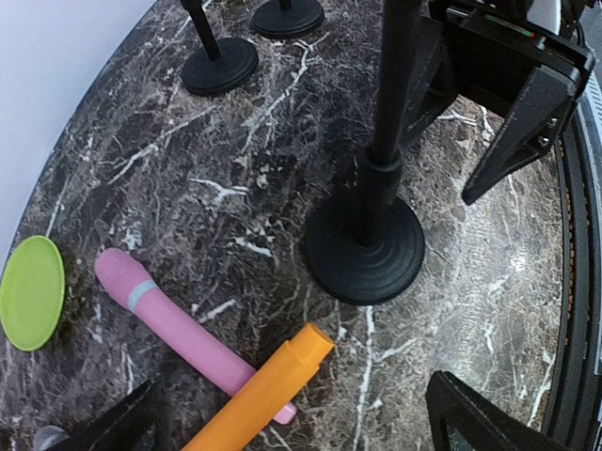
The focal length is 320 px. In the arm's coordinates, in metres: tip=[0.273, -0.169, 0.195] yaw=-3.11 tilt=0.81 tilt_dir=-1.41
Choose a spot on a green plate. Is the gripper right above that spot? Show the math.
Green plate: at (32, 290)
Spot straight below the gripper: (328, 367)
Offset right in the picture ≈ -0.371 m
Offset up in the picture ≈ 0.062 m
Picture right, in the arm's axes = (cos(yaw), sin(yaw)) = (cos(-3.11), sin(-3.11)) = (-1.000, -0.032)
Picture up, in the arm's axes = (-sin(yaw), cos(yaw)) = (0.032, -1.000)
Move = offset right * picture right + offset up * picture up = -0.371 * (-1.000, -0.032) + 0.062 * (0.032, -1.000) = (0.373, -0.050) m
Target = tip + move = (0.273, -0.169) + (0.373, -0.050) = (0.646, -0.219) m
Length of the move = sqrt(0.373^2 + (-0.050)^2) = 0.376 m
Lined up (within 0.02 m)? 0.376 >= 0.02, so no
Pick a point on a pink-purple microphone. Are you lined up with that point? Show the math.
Pink-purple microphone: at (124, 277)
Spot straight below the gripper: (328, 367)
Offset right in the picture ≈ -0.181 m
Offset up in the picture ≈ 0.075 m
Picture right, in the arm's axes = (cos(yaw), sin(yaw)) = (cos(-3.11), sin(-3.11)) = (-1.000, -0.032)
Picture up, in the arm's axes = (-sin(yaw), cos(yaw)) = (0.032, -1.000)
Move = offset right * picture right + offset up * picture up = -0.181 * (-1.000, -0.032) + 0.075 * (0.032, -1.000) = (0.183, -0.069) m
Target = tip + move = (0.273, -0.169) + (0.183, -0.069) = (0.456, -0.238) m
Length of the move = sqrt(0.183^2 + (-0.069)^2) = 0.196 m
Lined up (within 0.02 m)? 0.196 >= 0.02, so no
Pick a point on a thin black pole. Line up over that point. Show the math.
Thin black pole: at (402, 13)
Spot straight below the gripper: (328, 367)
Offset right in the picture ≈ 0.040 m
Offset up in the picture ≈ 0.104 m
Picture right, in the arm's axes = (cos(yaw), sin(yaw)) = (cos(-3.11), sin(-3.11)) = (-1.000, -0.032)
Picture up, in the arm's axes = (-sin(yaw), cos(yaw)) = (0.032, -1.000)
Move = offset right * picture right + offset up * picture up = 0.040 * (-1.000, -0.032) + 0.104 * (0.032, -1.000) = (-0.037, -0.105) m
Target = tip + move = (0.273, -0.169) + (-0.037, -0.105) = (0.236, -0.274) m
Length of the move = sqrt((-0.037)^2 + (-0.105)^2) = 0.111 m
Lined up to begin with (within 0.02 m)? 0.111 >= 0.02, so no
